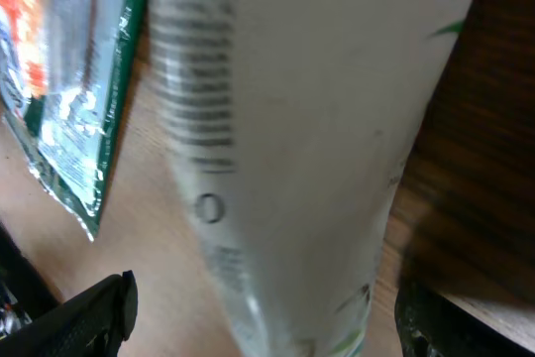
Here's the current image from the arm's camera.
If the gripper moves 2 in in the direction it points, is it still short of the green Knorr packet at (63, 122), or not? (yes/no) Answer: yes
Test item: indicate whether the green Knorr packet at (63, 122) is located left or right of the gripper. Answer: left
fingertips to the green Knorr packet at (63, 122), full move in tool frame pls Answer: 4.4 in left; 0.9 in up; 4.3 in forward
